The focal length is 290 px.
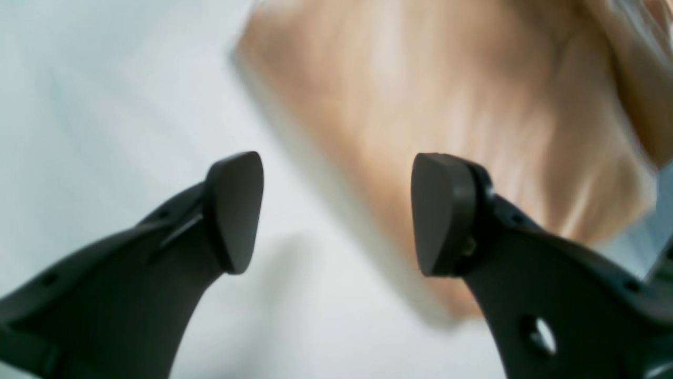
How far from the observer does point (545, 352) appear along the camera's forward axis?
6.1cm

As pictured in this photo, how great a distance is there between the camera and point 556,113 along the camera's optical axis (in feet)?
0.557

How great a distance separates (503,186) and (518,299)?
0.122m

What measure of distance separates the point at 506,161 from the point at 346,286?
122mm

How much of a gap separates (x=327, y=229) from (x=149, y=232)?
0.111 m

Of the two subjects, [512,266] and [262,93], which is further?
[262,93]

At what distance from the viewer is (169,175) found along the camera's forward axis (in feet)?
0.536

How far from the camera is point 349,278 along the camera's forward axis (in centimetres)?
16.9

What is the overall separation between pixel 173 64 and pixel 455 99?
0.165m

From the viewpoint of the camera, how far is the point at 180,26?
16.0 cm

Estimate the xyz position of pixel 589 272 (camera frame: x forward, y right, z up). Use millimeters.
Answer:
(52, 45, -15)

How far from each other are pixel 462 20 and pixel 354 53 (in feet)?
0.223

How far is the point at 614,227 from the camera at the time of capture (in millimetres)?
165

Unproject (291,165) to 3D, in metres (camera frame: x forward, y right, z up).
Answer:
(0.166, -0.030, 0.016)

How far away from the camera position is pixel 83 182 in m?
0.162

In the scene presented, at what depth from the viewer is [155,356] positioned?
6.6 centimetres

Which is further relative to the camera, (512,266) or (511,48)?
(511,48)

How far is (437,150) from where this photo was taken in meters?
0.171

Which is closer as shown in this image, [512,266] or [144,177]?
[512,266]

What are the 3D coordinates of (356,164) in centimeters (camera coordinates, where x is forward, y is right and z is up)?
(16.9, 0.8, 1.6)

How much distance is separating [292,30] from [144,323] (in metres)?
0.159
